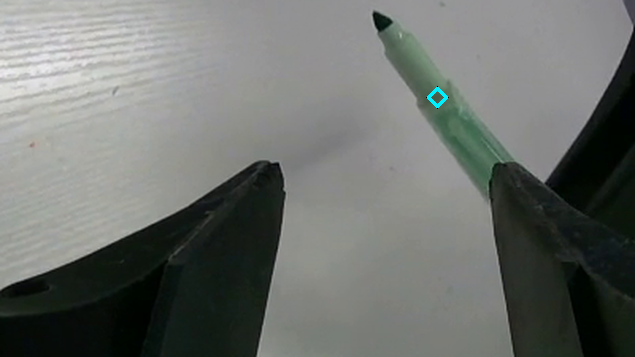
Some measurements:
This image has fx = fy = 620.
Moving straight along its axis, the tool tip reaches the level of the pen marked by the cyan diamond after 3.9cm.
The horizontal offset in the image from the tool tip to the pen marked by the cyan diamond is 1.4cm to the right.
